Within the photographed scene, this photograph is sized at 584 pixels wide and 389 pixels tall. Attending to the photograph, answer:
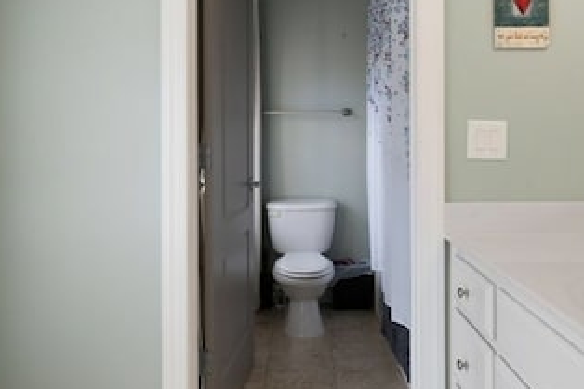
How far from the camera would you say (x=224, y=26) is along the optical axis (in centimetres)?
196

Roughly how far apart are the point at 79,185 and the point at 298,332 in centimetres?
176

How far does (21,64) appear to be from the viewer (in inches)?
64.3

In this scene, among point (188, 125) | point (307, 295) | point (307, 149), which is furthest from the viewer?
point (307, 149)

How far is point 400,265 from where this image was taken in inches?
94.1

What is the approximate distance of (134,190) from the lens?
170 centimetres

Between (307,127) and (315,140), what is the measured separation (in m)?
0.11

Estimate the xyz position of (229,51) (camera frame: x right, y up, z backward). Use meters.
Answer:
(-0.27, 0.63, -2.07)

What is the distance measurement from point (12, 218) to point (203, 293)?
0.72 meters

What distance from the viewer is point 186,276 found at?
172 cm

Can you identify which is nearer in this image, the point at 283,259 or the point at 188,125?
the point at 188,125

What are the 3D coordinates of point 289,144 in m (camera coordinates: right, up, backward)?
(-0.03, 0.37, -3.48)

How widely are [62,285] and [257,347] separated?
1.41 metres

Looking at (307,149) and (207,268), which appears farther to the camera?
(307,149)

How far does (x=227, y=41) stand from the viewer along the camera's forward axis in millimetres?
2029

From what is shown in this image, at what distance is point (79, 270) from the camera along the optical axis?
172cm

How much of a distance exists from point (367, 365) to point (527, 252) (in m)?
1.42

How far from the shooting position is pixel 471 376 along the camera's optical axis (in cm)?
155

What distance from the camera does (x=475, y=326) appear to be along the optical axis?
4.88 ft

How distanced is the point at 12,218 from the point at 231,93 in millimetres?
973

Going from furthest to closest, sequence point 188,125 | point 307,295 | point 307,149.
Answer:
point 307,149
point 307,295
point 188,125

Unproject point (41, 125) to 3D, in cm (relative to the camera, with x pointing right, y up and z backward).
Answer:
(-87, 24, -166)
